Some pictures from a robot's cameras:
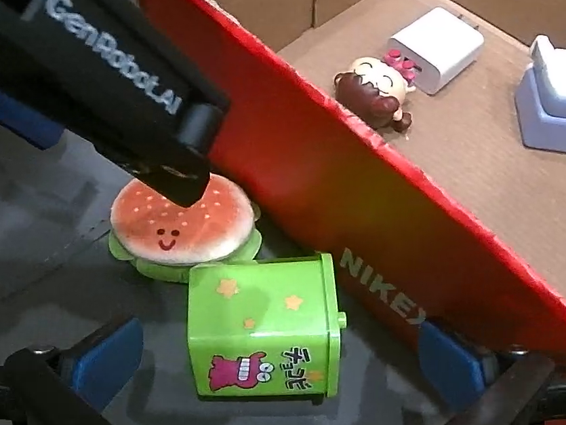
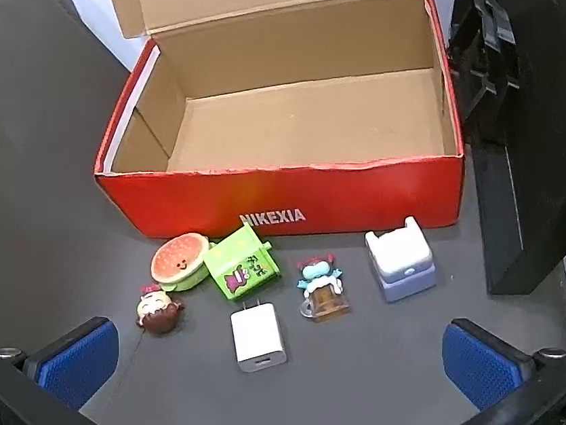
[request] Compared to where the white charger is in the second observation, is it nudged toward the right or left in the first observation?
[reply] right
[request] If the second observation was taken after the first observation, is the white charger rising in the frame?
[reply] no
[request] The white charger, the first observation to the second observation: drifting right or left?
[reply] left
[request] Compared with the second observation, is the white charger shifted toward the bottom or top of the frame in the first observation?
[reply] top
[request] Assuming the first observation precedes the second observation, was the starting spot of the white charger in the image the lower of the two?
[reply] no
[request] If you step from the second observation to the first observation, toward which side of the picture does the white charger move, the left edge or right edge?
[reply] right edge
